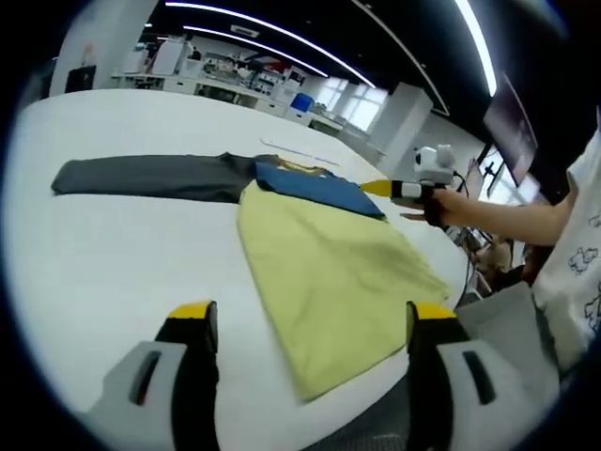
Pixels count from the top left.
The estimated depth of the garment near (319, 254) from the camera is 0.25 m.
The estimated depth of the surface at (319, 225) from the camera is 0.31 m.
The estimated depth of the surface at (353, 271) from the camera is 0.26 m.
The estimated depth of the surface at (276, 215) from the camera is 0.28 m.
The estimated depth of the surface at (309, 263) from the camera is 0.23 m.
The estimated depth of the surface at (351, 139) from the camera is 2.71 m.
